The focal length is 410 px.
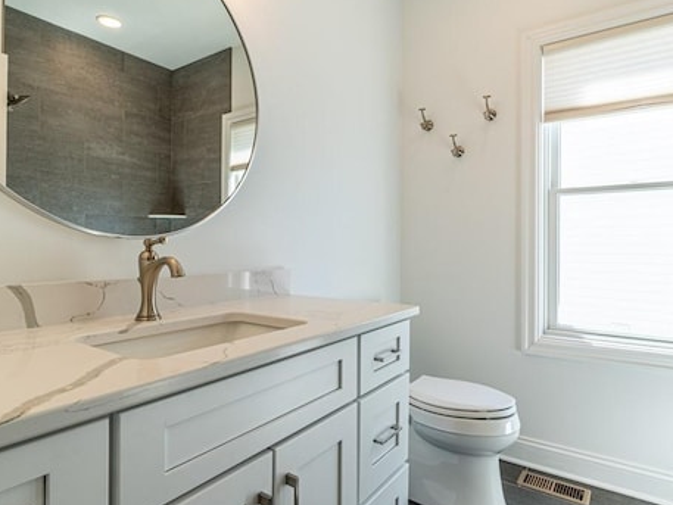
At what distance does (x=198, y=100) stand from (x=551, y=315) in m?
1.90

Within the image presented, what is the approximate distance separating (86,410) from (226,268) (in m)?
0.91

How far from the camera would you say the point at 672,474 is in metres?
1.76

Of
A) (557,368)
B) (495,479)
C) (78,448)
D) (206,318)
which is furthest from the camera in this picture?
(557,368)

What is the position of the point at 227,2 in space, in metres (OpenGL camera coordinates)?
(-0.37, 0.86, -1.41)

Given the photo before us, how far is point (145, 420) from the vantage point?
23.5 inches

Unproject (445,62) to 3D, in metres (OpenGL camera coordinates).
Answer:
(0.62, 1.08, -2.31)

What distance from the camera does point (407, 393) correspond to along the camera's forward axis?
1325 mm

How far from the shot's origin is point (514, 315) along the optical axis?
2.11 m

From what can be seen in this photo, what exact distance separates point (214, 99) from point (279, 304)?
723 mm

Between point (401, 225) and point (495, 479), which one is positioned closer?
point (495, 479)

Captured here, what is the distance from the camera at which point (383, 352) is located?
3.86ft

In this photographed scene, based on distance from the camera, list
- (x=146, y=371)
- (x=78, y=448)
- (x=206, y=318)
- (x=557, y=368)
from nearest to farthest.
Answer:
(x=78, y=448)
(x=146, y=371)
(x=206, y=318)
(x=557, y=368)

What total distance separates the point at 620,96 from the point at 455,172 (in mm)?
822

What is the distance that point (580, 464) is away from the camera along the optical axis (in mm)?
1937

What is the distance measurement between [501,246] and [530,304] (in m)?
0.32

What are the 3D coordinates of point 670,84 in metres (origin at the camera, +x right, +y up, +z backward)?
(1.48, 0.74, -1.78)

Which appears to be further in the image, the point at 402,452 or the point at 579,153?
the point at 579,153

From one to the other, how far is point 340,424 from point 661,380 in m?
1.62

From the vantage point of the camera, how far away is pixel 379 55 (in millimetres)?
2266

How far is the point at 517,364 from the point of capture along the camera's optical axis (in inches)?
83.0

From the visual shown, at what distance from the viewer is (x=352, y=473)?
1.05m

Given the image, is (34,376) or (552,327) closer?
(34,376)
